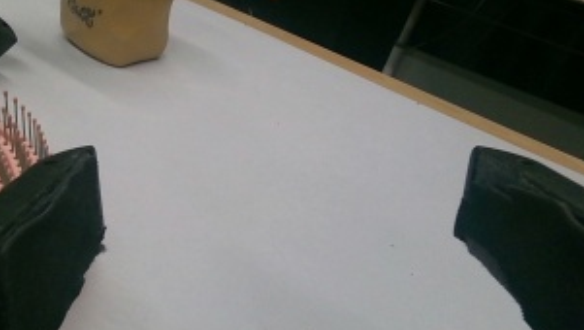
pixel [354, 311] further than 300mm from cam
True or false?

False.

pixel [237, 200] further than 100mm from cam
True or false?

True.

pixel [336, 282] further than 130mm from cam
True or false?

True.

